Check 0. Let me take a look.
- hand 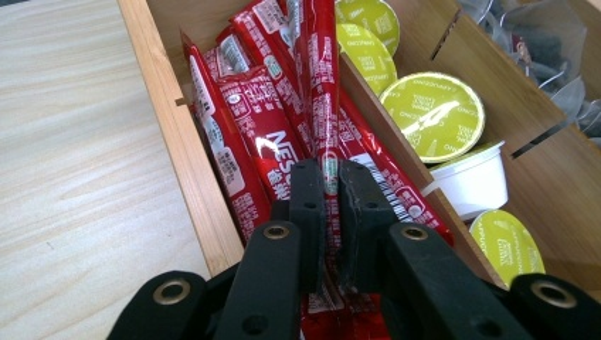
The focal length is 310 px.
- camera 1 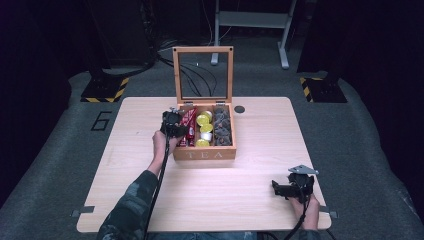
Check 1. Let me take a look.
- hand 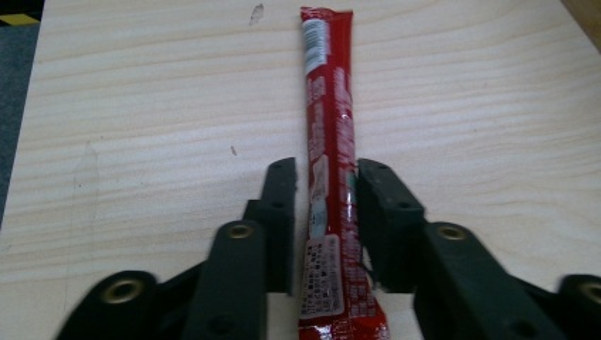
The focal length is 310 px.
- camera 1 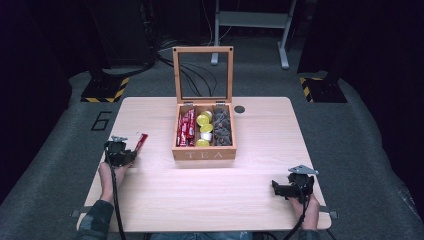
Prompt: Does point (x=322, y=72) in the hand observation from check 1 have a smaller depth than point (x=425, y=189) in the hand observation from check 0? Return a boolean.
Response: False

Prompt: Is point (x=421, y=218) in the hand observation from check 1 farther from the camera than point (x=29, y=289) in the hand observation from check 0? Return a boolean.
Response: False

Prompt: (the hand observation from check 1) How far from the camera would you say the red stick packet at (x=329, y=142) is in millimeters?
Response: 107 mm

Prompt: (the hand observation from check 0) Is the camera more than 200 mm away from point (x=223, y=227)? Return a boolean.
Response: False

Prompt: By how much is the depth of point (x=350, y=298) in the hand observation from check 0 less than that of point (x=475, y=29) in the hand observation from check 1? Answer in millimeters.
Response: 76 mm

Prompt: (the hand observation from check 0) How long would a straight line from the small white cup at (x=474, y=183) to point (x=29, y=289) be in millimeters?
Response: 222 mm

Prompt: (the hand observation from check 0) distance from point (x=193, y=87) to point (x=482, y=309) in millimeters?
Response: 113 mm

